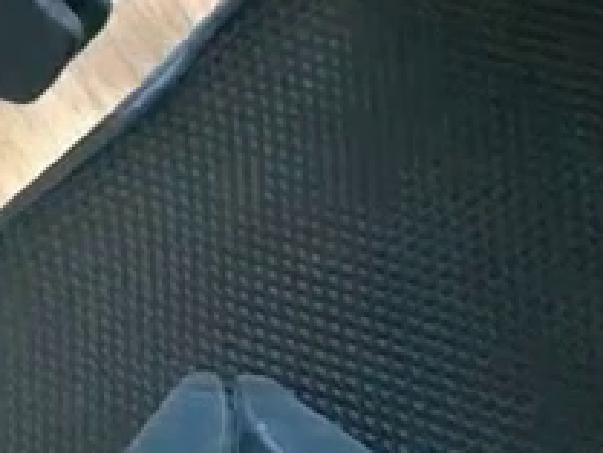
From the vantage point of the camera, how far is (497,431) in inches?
4.69

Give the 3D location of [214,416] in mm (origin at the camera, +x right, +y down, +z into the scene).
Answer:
(-9, 19, 91)

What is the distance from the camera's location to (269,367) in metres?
0.122

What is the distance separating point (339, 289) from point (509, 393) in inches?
0.96

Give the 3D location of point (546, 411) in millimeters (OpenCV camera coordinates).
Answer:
(29, 23, 120)

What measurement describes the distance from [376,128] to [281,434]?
2.04 inches

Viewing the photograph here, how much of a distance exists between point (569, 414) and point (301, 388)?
3.3 centimetres

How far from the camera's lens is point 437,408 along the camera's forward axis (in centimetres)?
12.0

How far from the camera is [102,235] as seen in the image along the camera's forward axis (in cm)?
12.6

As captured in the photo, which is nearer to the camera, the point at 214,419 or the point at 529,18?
the point at 214,419

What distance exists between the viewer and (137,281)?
0.412 ft

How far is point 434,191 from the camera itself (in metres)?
0.126

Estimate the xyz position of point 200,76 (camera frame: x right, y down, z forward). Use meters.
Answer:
(-0.014, -0.020, 0.127)

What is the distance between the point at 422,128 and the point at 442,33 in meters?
0.013

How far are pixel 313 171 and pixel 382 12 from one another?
0.023 metres

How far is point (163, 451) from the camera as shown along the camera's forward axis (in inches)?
3.18

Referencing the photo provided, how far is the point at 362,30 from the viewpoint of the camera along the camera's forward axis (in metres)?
0.129

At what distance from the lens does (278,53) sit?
12.8 centimetres

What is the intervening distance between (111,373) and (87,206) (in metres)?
0.023
